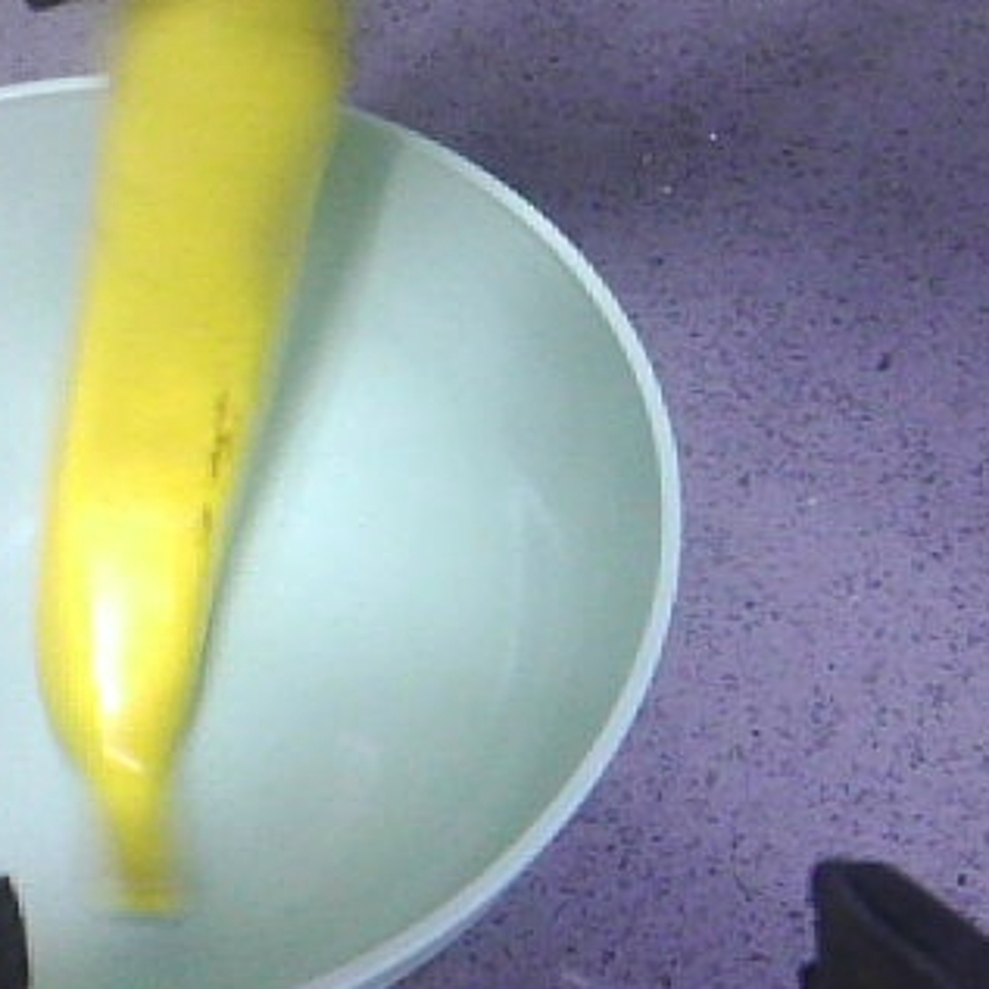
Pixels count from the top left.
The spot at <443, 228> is 7.9 centimetres above the tabletop.
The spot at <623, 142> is 0.0 centimetres above the tabletop.
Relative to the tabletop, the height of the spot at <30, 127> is 8.5 centimetres.
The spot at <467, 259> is 7.6 centimetres above the tabletop.
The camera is 30.3 centimetres above the tabletop.
